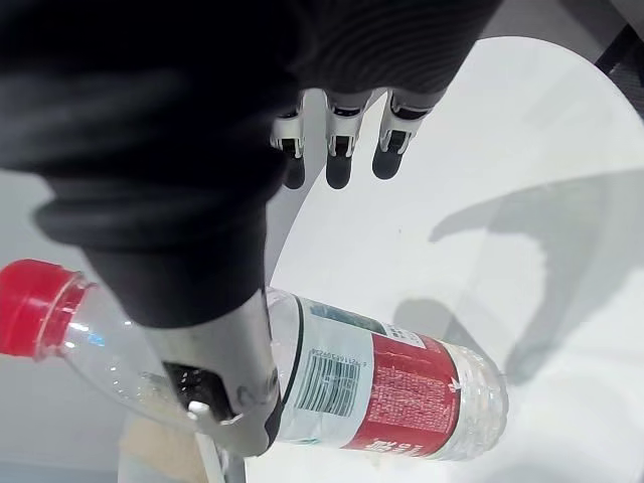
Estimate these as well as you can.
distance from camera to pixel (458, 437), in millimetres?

about 155 millimetres

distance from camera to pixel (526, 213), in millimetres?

about 213 millimetres

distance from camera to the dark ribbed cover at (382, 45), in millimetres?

about 47 millimetres

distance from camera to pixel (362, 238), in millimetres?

about 364 millimetres

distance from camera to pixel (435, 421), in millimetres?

about 134 millimetres

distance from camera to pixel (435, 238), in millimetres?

about 272 millimetres

